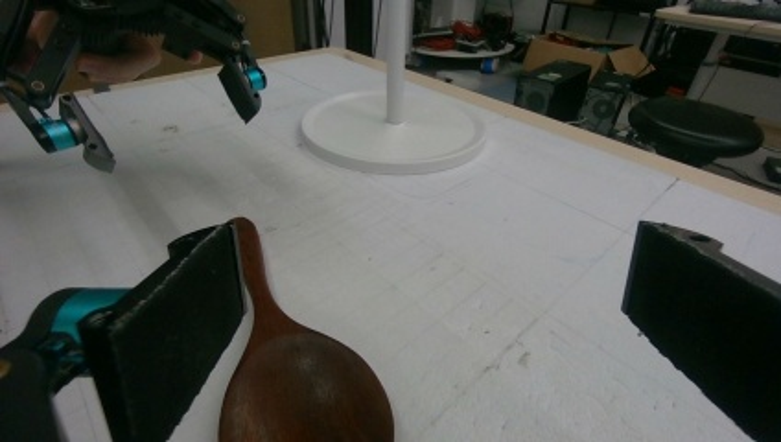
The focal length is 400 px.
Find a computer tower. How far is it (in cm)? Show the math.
Pixel: (608, 87)
Edges: (585, 93), (619, 107)
Size in the image = √((619 − 585)² + (107 − 93)²) = 37 px
True size ≈ 14.0 cm
Distance from the camera = focal length × true size / size in the image = 400 × 14.0 / 37 = 151.4 cm
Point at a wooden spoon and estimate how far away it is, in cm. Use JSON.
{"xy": [304, 395], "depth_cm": 18.0}
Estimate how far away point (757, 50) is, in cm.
182.3
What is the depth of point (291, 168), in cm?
38.5
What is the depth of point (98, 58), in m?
0.245
